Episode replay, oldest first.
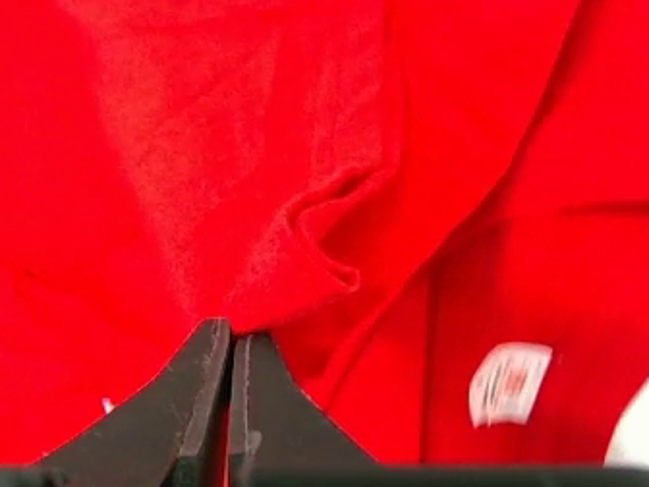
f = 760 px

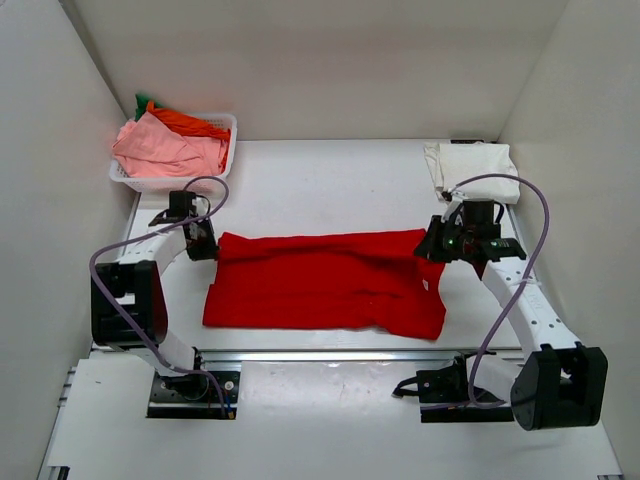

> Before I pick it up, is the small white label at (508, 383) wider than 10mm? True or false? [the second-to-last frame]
true
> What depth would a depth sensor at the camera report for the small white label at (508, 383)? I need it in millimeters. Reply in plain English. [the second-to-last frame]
Looks like 252mm.
